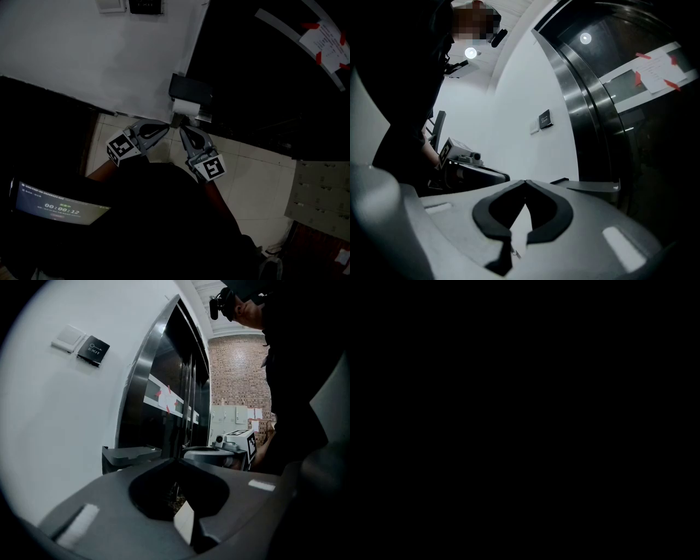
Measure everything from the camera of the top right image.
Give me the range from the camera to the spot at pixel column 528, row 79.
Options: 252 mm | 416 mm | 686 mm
686 mm
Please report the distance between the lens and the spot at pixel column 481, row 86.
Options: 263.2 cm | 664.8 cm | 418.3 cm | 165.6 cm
263.2 cm
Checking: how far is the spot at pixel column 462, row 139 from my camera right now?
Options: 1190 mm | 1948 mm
1948 mm
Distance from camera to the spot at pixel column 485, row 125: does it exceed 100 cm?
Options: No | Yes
Yes
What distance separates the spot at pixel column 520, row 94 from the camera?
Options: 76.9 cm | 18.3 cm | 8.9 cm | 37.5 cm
76.9 cm
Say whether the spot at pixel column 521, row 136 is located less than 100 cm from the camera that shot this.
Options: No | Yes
Yes
